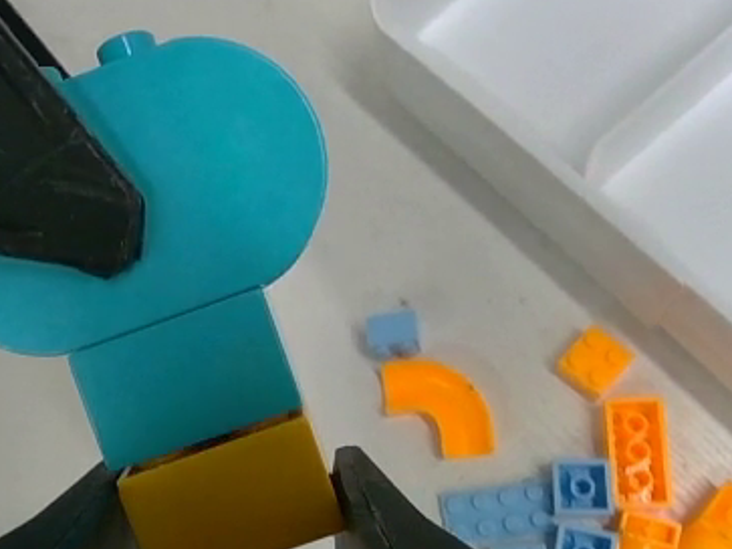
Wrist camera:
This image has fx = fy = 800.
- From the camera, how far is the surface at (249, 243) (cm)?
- 11.7 cm
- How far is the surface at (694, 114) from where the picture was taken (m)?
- 0.274 m
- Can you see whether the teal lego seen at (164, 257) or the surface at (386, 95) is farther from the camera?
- the surface at (386, 95)
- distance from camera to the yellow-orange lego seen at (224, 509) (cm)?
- 11.9 cm
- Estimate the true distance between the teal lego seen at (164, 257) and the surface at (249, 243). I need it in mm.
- 13 mm
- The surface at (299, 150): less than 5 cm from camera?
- no
